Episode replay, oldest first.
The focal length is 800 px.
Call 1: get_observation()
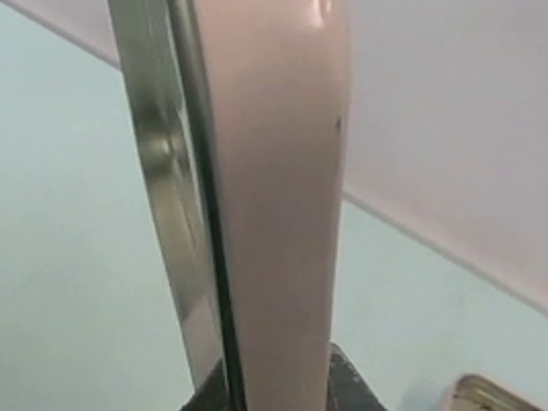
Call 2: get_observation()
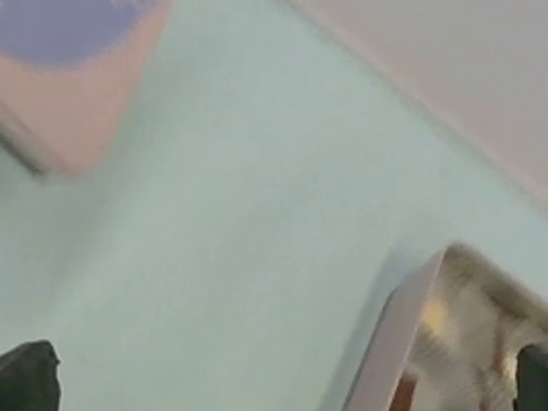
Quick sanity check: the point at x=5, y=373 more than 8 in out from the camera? No.
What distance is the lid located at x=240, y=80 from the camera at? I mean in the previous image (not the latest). 3 in, roughly.
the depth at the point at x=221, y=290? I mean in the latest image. Estimated at 18 in.
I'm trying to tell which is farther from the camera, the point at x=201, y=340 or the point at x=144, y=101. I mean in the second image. The point at x=144, y=101, by depth.
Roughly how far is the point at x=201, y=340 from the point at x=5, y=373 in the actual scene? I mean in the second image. About 12 in, straight-line.
